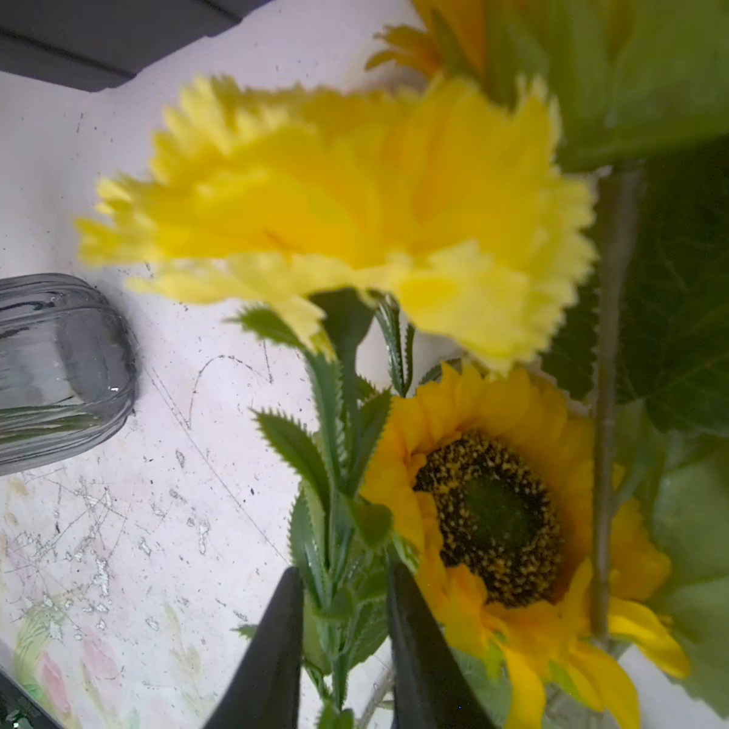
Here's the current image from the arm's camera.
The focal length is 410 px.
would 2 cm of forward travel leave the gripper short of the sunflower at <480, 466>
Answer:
yes
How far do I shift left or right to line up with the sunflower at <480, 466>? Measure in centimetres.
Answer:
right: 4.2 cm
